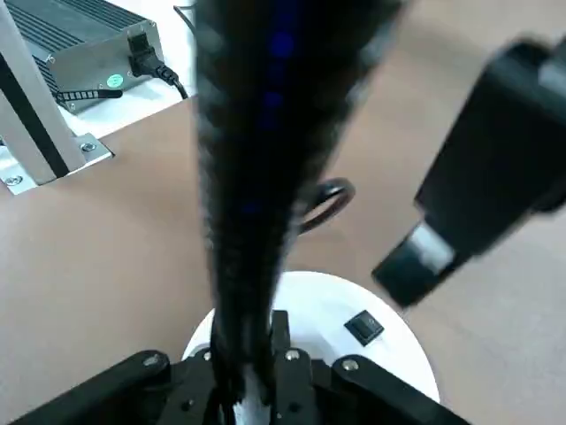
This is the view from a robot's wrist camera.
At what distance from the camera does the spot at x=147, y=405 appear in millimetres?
97 millimeters

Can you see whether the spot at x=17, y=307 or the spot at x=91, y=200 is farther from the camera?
the spot at x=91, y=200

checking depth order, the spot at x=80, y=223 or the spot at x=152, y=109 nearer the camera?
the spot at x=80, y=223

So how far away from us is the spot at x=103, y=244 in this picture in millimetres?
241 millimeters

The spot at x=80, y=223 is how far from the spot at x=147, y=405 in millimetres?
195 millimeters

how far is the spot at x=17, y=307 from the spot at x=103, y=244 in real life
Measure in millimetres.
60 millimeters

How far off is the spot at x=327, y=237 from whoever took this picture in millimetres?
257 millimeters

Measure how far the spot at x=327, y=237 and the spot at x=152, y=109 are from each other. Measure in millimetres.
234 millimeters

